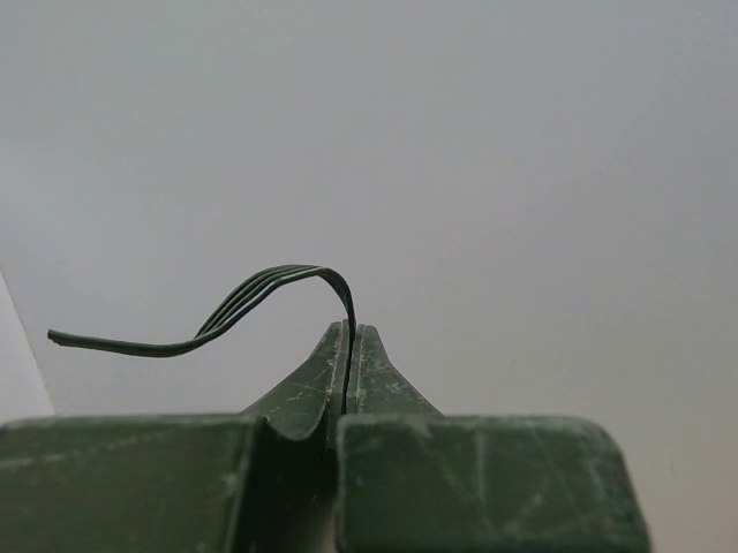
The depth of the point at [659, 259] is 48.9 centimetres.
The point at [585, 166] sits 47.6 centimetres from the camera.
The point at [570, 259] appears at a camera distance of 48.8 centimetres.
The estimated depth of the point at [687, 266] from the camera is 49.0 centimetres.
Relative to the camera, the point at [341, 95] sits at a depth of 46.3 centimetres.
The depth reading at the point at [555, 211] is 48.1 centimetres.
